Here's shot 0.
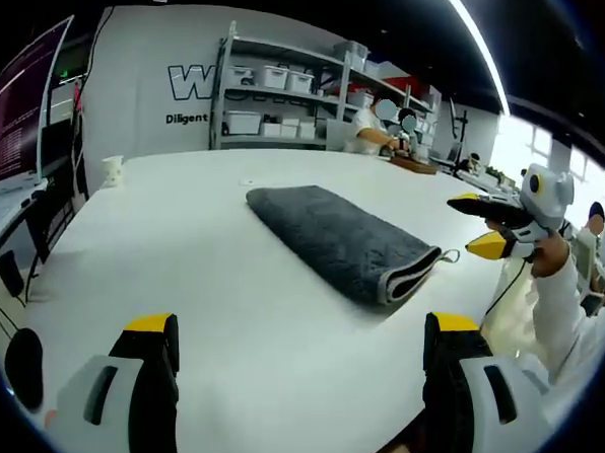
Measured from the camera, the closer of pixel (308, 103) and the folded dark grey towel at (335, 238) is the folded dark grey towel at (335, 238).
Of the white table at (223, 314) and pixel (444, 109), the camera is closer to the white table at (223, 314).
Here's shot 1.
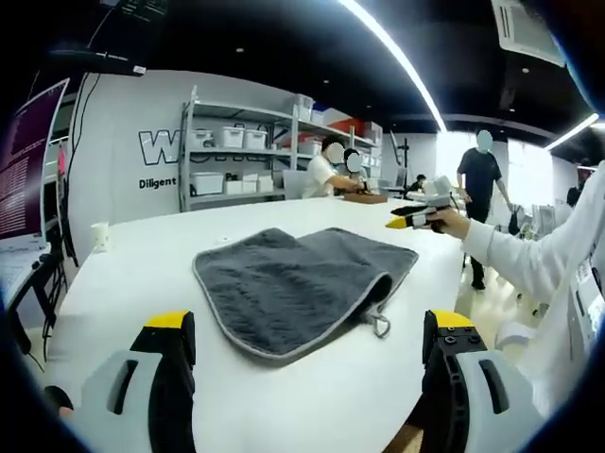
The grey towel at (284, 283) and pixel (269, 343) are 14cm apart.
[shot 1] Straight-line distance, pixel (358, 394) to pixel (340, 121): 522cm.
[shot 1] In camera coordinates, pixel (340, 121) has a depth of 447cm.
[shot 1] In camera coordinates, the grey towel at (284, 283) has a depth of 34cm.
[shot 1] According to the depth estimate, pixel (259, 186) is 282cm from the camera.
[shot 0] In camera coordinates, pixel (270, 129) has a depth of 242cm.
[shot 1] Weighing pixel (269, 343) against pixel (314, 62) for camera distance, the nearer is pixel (269, 343).
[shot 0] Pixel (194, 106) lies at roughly 208cm from the camera.
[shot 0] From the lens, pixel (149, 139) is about 194cm away.
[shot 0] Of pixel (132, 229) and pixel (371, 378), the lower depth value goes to pixel (371, 378).
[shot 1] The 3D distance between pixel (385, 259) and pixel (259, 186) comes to 261cm.
